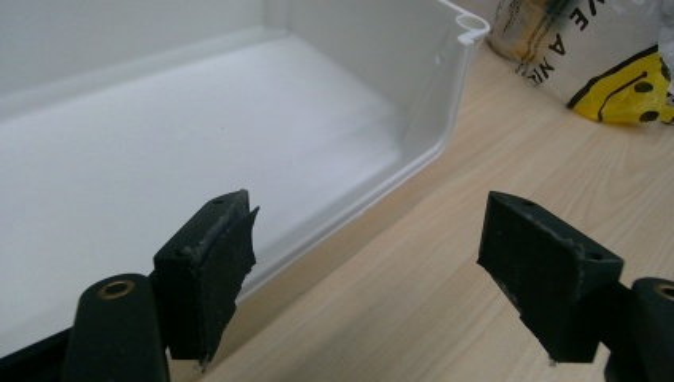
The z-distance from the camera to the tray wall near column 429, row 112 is 0.20 meters.
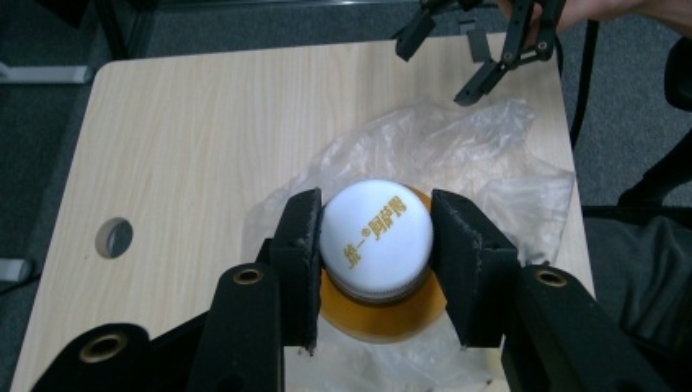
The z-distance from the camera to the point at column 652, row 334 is 0.38 meters.
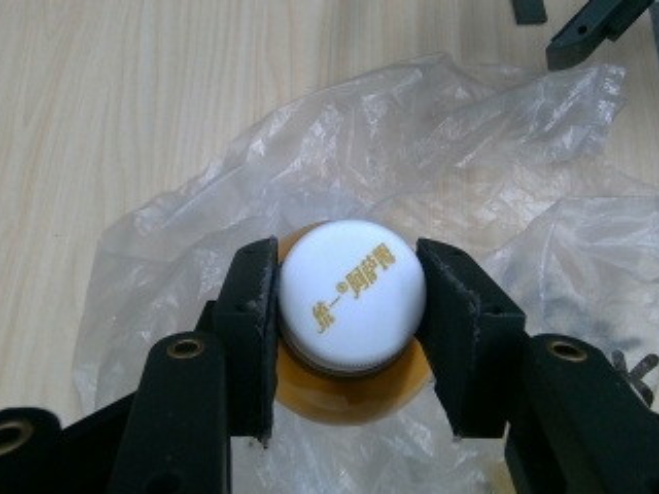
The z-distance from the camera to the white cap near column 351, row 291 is 0.09 meters.
